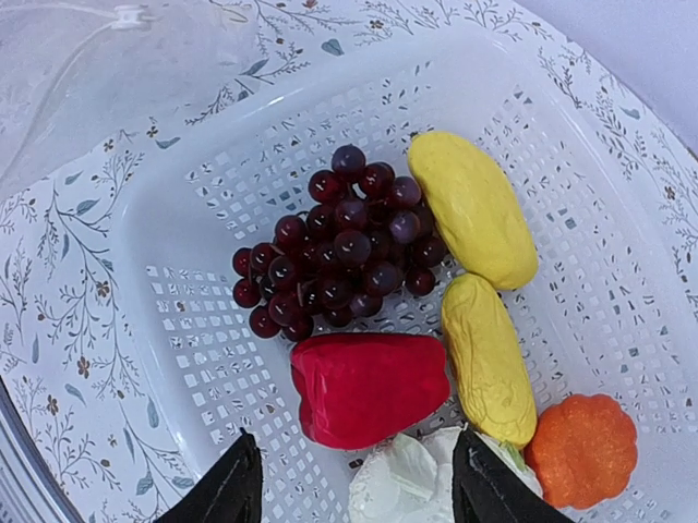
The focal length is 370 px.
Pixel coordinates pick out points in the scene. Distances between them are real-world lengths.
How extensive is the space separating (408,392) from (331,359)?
0.149ft

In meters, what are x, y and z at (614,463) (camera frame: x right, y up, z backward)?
(0.156, -0.121, -0.158)

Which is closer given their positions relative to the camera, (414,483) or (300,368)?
(414,483)

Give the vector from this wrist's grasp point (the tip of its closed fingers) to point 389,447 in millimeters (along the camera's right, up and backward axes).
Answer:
(20, -49, -90)

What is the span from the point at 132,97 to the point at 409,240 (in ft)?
1.070

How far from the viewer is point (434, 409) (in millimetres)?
195

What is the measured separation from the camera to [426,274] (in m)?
0.235

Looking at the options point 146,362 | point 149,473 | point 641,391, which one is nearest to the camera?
point 146,362

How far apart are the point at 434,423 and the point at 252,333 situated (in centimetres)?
13.9

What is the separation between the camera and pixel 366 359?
18.7cm

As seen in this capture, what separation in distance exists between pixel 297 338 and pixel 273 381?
3.8 cm

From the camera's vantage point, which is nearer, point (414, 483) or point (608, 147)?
point (414, 483)

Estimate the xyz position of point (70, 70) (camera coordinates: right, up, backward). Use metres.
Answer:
(-0.365, 0.246, -0.345)

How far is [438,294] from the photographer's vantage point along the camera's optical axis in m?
0.258

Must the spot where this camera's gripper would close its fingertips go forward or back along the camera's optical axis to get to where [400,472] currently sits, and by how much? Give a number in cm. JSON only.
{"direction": "forward", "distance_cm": 7.8}

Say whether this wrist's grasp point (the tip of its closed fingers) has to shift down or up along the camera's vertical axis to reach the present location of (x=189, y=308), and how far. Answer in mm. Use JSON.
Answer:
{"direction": "up", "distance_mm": 25}

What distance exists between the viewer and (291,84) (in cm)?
18.5

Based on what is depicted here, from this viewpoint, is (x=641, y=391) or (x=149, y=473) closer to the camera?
(x=641, y=391)

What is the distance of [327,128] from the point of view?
0.681 ft

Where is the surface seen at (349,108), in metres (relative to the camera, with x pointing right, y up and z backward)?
(-0.001, 0.087, -0.203)

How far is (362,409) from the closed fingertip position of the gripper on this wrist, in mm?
89

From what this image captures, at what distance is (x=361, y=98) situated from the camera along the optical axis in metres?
0.200

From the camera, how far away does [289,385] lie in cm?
23.9

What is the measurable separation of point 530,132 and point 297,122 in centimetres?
14.3

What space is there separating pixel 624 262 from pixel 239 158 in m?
0.228

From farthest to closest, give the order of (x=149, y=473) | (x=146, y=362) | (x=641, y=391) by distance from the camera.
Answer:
(x=149, y=473)
(x=641, y=391)
(x=146, y=362)

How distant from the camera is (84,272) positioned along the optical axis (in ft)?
0.918
